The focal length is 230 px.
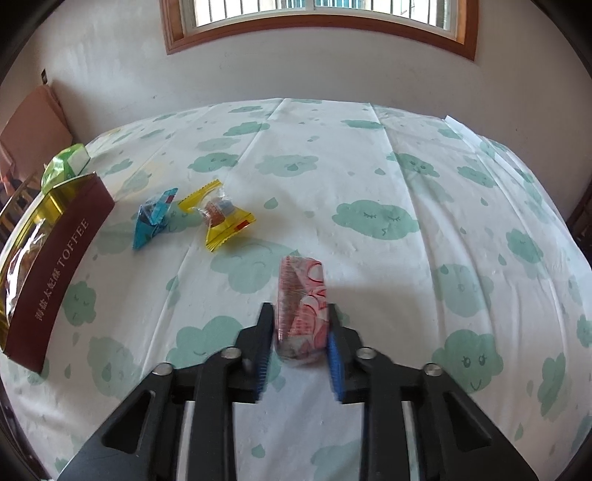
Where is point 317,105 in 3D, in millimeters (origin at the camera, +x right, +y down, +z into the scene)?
(38, -273, 366)

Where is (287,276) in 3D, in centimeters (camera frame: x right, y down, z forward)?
(-0.5, 1.3, 11.1)

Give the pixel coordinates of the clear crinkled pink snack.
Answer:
[303, 307]

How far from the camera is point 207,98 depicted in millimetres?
967

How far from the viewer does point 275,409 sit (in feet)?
0.319

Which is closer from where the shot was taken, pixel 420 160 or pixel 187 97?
pixel 420 160

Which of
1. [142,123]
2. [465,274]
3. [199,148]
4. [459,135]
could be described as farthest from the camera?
[142,123]

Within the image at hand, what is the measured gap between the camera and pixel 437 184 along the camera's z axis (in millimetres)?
208

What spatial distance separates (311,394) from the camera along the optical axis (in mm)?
102

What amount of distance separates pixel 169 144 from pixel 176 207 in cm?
19.1

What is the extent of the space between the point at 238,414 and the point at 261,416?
0.013 meters

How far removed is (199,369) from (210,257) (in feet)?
0.335

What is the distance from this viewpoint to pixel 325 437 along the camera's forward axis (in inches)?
3.40

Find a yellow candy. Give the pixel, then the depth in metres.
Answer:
[222, 218], 0.158 metres

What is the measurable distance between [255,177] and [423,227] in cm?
16.4

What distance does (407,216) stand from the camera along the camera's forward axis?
17.7 cm

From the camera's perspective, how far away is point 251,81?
34.54 inches

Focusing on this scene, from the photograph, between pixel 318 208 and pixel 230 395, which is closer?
pixel 230 395

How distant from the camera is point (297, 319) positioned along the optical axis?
0.321 feet

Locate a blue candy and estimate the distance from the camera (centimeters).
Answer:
[154, 218], 15.5 centimeters

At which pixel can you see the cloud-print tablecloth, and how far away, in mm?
[407, 178], 212 mm
